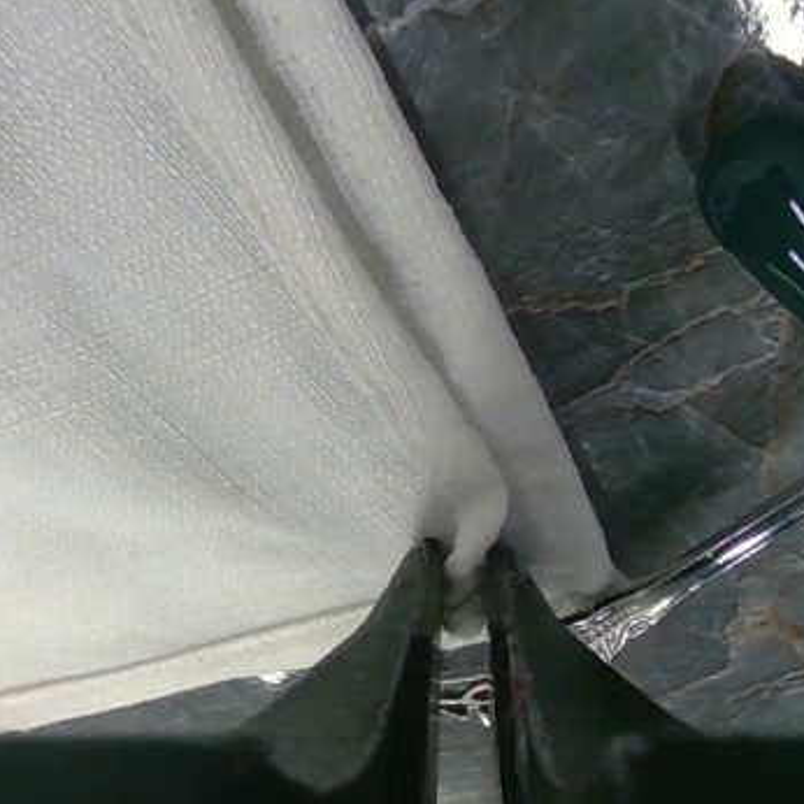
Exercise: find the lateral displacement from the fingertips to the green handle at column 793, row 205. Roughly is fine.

right by 0.03 meters

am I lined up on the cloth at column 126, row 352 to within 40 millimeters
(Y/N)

N

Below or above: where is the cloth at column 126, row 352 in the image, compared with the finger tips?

above

